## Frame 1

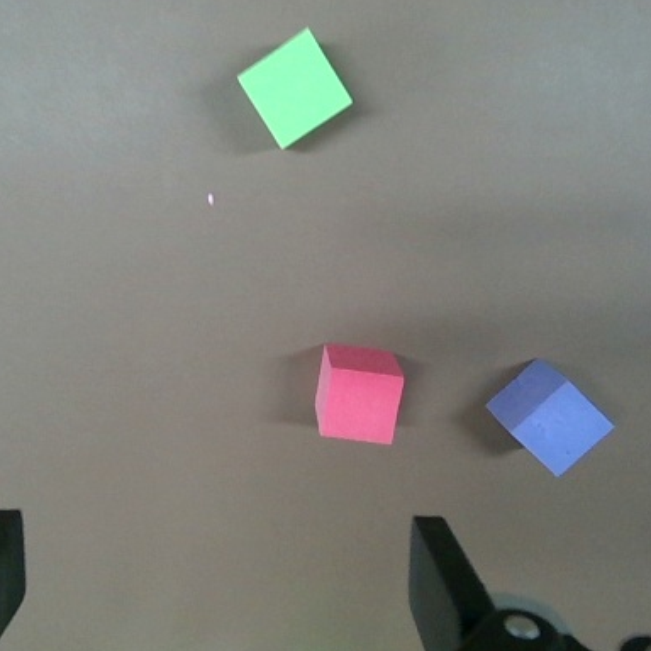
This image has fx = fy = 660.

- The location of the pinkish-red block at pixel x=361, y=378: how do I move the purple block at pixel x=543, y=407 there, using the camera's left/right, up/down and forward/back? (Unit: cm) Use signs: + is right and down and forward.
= (-15, -2, 0)
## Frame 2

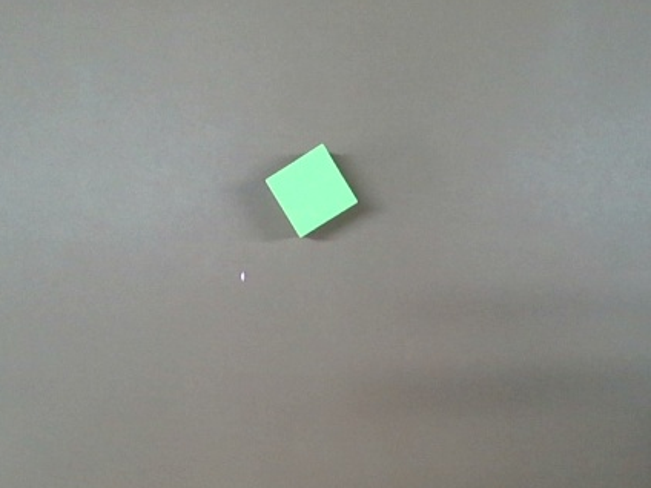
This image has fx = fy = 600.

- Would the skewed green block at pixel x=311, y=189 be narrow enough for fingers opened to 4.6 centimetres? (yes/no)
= no
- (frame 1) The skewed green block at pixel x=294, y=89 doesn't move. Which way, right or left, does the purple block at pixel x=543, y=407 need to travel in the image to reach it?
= left
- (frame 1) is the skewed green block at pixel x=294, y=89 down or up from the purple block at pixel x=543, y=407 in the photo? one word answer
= up
